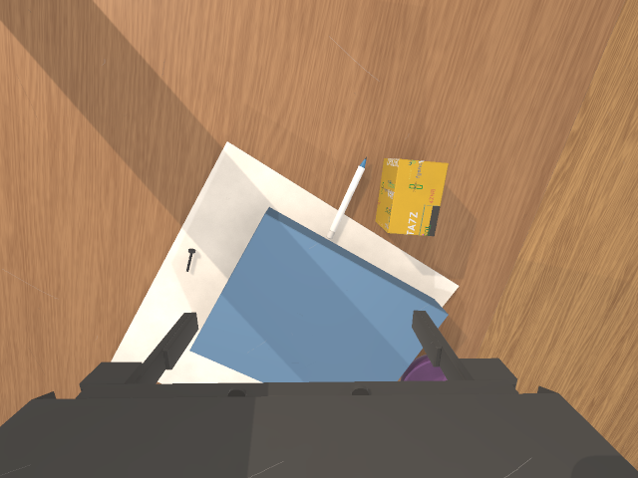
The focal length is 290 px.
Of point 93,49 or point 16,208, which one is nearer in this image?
point 93,49

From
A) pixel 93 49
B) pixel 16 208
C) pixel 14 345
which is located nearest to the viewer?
pixel 93 49

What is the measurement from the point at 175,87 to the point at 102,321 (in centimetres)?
27.4

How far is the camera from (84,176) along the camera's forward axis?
0.299 m

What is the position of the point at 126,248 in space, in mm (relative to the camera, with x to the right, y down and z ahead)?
(-210, 10, 321)

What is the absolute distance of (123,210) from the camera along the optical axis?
31.0 cm

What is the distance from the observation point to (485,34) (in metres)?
0.282

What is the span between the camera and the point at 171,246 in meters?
0.320

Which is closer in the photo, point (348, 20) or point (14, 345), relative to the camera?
point (348, 20)

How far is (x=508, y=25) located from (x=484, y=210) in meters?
0.179

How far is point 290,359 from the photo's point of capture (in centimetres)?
32.3

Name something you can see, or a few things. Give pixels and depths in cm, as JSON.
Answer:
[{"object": "bolt", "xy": [189, 259], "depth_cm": 32.0}, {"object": "pen", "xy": [347, 199], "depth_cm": 30.8}, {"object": "box", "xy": [411, 196], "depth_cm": 26.7}]

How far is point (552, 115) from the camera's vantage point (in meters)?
0.305

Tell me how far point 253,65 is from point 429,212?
0.216 m

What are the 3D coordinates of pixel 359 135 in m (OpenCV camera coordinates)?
(0.041, -0.105, 0.301)

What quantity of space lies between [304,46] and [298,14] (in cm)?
2.6

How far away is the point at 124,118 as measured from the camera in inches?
11.26

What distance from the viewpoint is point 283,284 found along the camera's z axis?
0.977 feet
